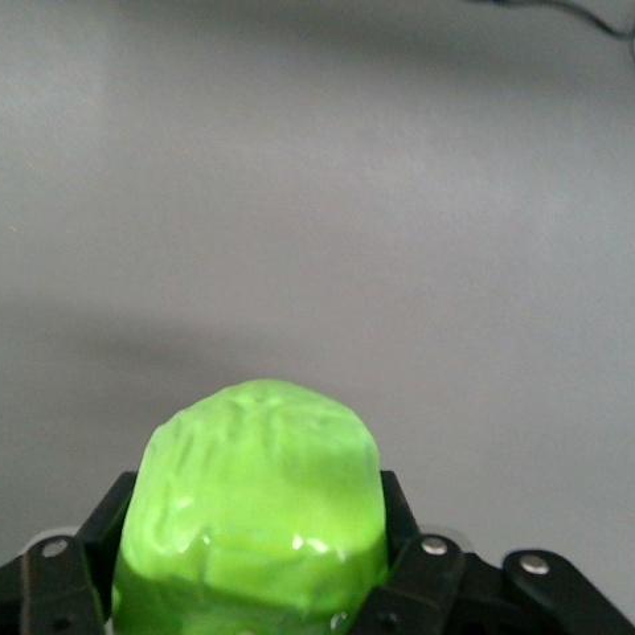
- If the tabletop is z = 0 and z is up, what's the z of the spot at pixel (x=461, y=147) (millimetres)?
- 0 mm
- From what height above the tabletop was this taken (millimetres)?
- 484 mm
